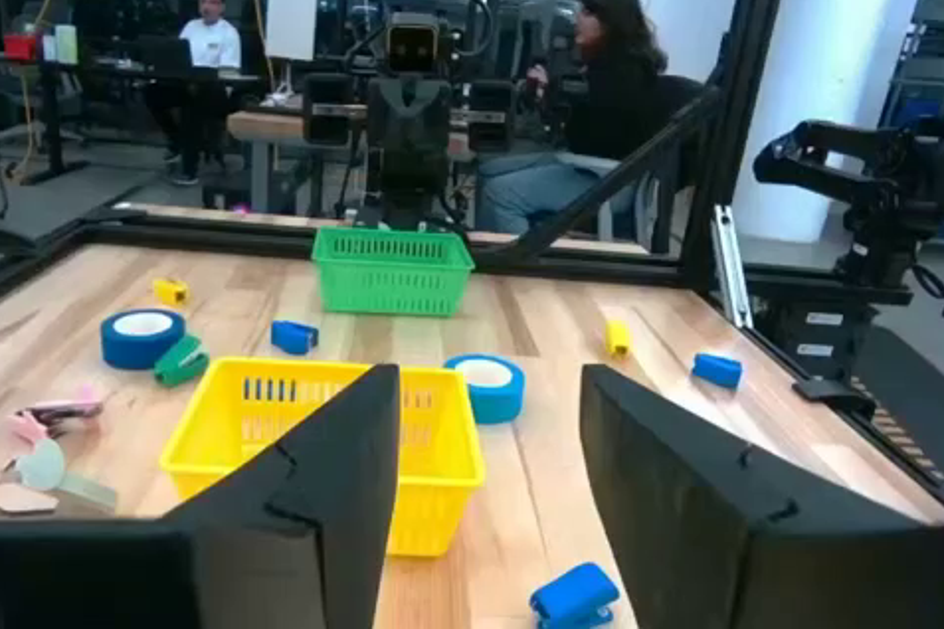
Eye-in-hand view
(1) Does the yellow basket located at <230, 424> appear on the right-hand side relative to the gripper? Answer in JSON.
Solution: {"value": false}
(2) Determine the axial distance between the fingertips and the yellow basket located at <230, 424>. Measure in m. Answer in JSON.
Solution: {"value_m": 0.231}
